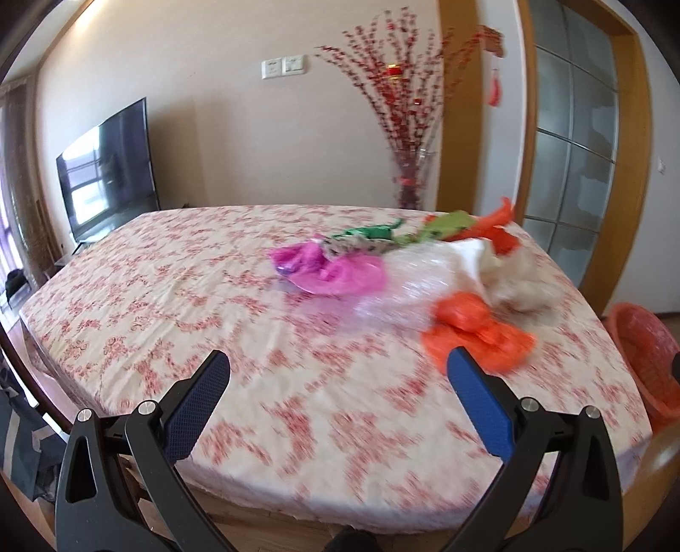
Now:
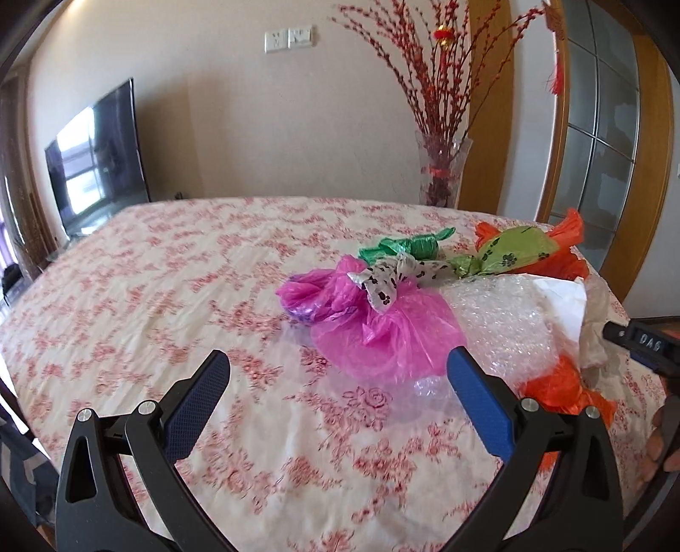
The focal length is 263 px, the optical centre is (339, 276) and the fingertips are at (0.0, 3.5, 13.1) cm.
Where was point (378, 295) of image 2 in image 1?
[330, 251]
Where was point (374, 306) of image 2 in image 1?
[328, 257]
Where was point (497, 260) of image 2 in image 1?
[427, 234]
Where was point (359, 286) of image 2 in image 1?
[320, 248]
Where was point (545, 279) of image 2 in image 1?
[459, 242]
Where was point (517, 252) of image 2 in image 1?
[443, 228]
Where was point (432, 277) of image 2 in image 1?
[382, 251]
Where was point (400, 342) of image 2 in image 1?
[345, 277]
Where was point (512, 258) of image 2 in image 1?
[437, 232]
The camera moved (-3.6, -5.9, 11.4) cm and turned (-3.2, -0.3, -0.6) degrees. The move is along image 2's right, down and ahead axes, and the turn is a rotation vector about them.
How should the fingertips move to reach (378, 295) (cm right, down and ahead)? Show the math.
Same point in image 1: (330, 251)
Lens distortion: small
Without the rotation = (330, 251) rotated by (3.2, 0.3, 0.6) degrees = (332, 236)
Disparity in y = 236 - 295 = -59 px
Pixels from centre = 236 - 276 = -40 px
Depth = (focal length × move down - pixels from centre × move ahead) / disparity = (263 × (-5.9) - (-40) × 11.4) / (-59) = (-1551.7 - (-456)) / (-59) = -1095.7 / (-59) = 18.6 cm
Right of the camera = (x - centre x) × depth / focal length = (378 - 339) × 18.6 / 263 = 2.8 cm
Down from the camera = (y - centre y) × depth / focal length = (295 - 276) × 18.6 / 263 = 1.3 cm
From the fingertips = (right, down, depth) - fingertips = (2.8, 1.3, 18.6) - (0.0, 3.5, 13.1) = (2.8, -2.2, 5.5) cm
Would closing now pinch that exact spot? no
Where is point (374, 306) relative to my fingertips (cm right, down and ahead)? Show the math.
Same point in image 1: (328, 257)
Lens distortion: small
Without the rotation = (328, 257) rotated by (3.2, 0.3, 0.6) degrees = (330, 242)
Disparity in y = 242 - 306 = -64 px
Pixels from centre = 242 - 276 = -34 px
Depth = (focal length × move down - pixels from centre × move ahead) / disparity = (263 × (-5.9) - (-34) × 11.4) / (-64) = (-1551.7 - (-387.6)) / (-64) = -1164.1 / (-64) = 18.2 cm
Right of the camera = (x - centre x) × depth / focal length = (374 - 339) × 18.2 / 263 = 2.4 cm
Down from the camera = (y - centre y) × depth / focal length = (306 - 276) × 18.2 / 263 = 2.1 cm
From the fingertips = (right, down, depth) - fingertips = (2.4, 2.1, 18.2) - (0.0, 3.5, 13.1) = (2.4, -1.4, 5.1) cm
Would closing now pinch that exact spot? no
